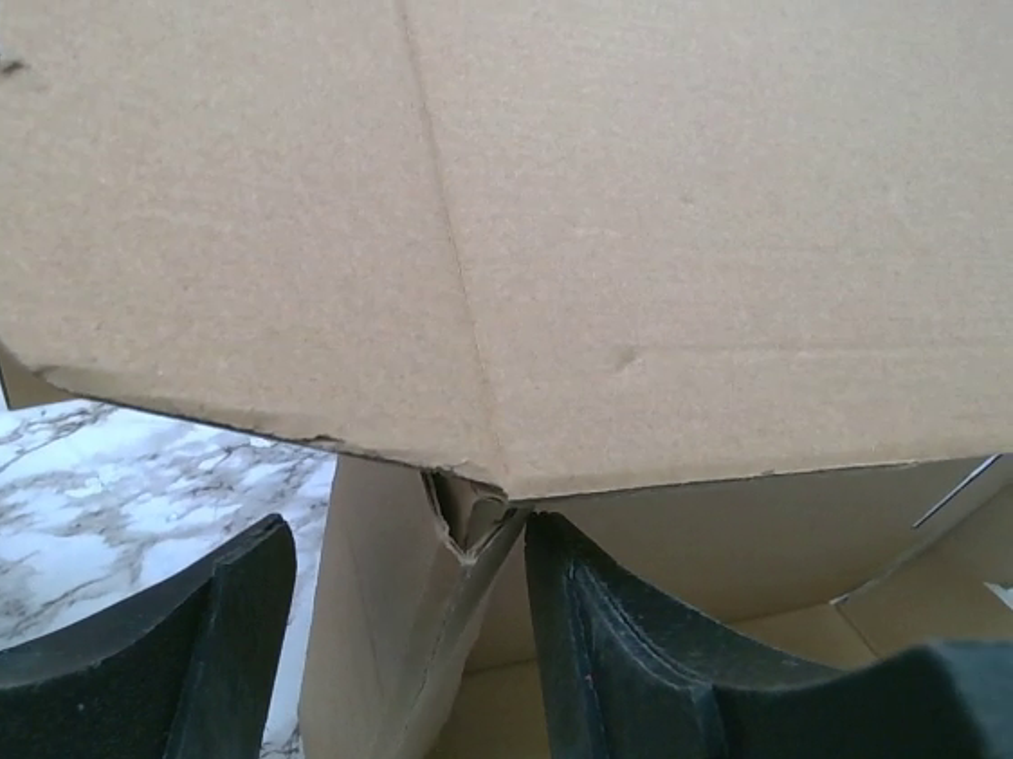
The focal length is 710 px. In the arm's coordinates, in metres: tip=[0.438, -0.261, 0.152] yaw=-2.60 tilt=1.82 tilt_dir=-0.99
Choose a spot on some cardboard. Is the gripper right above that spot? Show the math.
Cardboard: pixel (830, 566)
Where the gripper would land: (408, 528)
Offset right in the image: about 0.189 m
Offset up in the image: about 0.099 m (as if seen from straight overhead; perspective puts the point's pixel below the landing spot)
Image right, in the arm's axes = (cos(yaw), sin(yaw)) = (cos(-2.60), sin(-2.60)) = (-0.857, -0.516)
Image up, in the arm's axes = (-sin(yaw), cos(yaw)) = (0.516, -0.857)
Move = offset right * image right + offset up * image up = 0.189 * (-0.857, -0.516) + 0.099 * (0.516, -0.857) = (-0.111, -0.182) m
New position = tip + move = (0.438, -0.261) + (-0.111, -0.182) = (0.327, -0.443) m
Length of the move = sqrt((-0.111)^2 + (-0.182)^2) = 0.213 m
Lined up (within 0.02 m)? 0.213 >= 0.02, so no
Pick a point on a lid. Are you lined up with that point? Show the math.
Lid: pixel (541, 249)
Where the gripper would land: (408, 528)
Offset right in the image: about 0.012 m
Offset up in the image: about -0.007 m (as if seen from straight overhead; perspective puts the point's pixel above the landing spot)
Image right, in the arm's axes = (cos(yaw), sin(yaw)) = (cos(-2.60), sin(-2.60)) = (-0.857, -0.516)
Image up, in the arm's axes = (-sin(yaw), cos(yaw)) = (0.516, -0.857)
Move = offset right * image right + offset up * image up = 0.012 * (-0.857, -0.516) + (-0.007) * (0.516, -0.857) = (-0.014, 0.000) m
New position = tip + move = (0.438, -0.261) + (-0.014, 0.000) = (0.424, -0.261) m
Length of the move = sqrt((-0.014)^2 + 0.000^2) = 0.014 m
Lined up (within 0.02 m)? 0.014 < 0.02, so yes
